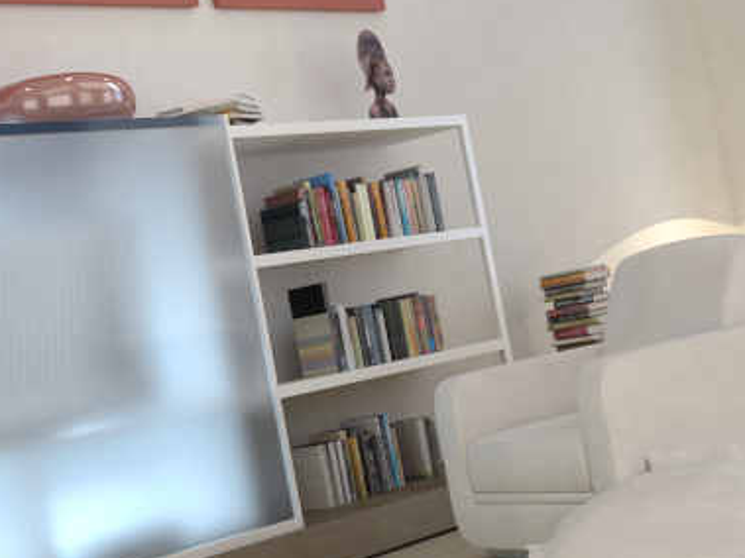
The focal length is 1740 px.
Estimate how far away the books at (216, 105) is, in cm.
636.6
